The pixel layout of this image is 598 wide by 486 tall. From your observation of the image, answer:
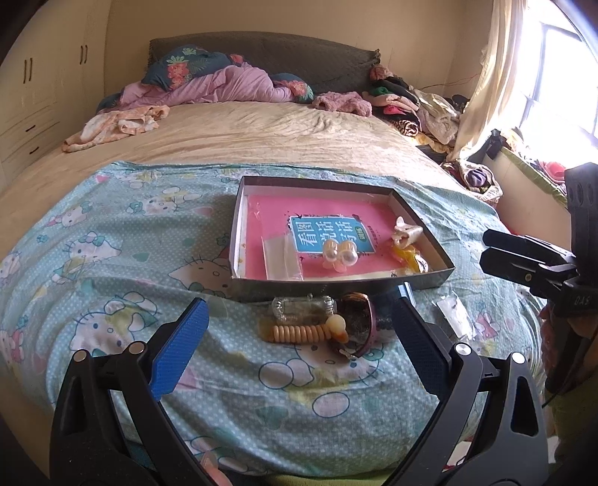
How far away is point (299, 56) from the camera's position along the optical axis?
1515mm

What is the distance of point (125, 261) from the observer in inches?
9.56

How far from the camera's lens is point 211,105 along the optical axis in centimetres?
107.6

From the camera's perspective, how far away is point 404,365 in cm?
20.3

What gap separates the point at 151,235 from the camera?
28.8 cm

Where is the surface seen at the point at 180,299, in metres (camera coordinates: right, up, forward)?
(-0.124, -0.064, 0.213)

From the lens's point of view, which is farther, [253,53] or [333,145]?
[253,53]

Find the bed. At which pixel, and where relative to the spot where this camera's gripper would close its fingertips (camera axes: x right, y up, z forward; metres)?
(262, 131), offset (-0.124, 0.402, 0.594)

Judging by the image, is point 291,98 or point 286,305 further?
point 291,98

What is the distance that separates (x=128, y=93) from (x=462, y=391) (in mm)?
1506

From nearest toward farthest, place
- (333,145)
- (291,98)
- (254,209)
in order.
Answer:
(254,209)
(333,145)
(291,98)

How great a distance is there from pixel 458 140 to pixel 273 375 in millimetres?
1974

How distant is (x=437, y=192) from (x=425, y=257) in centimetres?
34.0

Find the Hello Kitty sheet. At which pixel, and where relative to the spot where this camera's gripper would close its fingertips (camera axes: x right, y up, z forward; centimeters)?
(112, 232), offset (-28.7, 4.4, 14.0)

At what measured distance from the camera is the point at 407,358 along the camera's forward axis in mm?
210

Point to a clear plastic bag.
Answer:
[282, 258]

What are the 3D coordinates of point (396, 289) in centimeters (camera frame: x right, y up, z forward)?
(10.8, -5.6, 23.3)

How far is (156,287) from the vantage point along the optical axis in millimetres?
209

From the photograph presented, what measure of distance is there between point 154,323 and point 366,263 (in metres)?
0.274

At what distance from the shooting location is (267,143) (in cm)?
63.8
